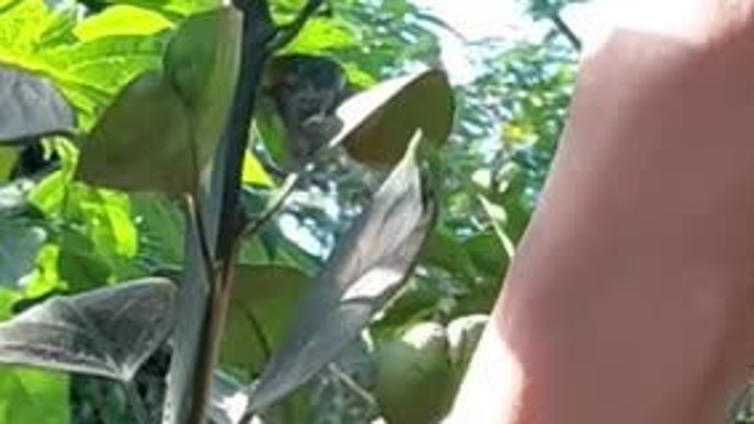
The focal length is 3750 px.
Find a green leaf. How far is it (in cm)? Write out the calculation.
Location: (353, 284)
Endpoints: (257, 412), (416, 142)
Span in pixels = √((416 - 257)² + (412 - 142)²) = 313 px
Actual span ≈ 8.5 cm
Depth = focal length · actual span / span in pixels = 3750 · 8.5 / 313 = 101.8 cm
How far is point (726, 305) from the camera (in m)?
0.95
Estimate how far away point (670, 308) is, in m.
0.95
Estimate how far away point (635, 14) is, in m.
0.97
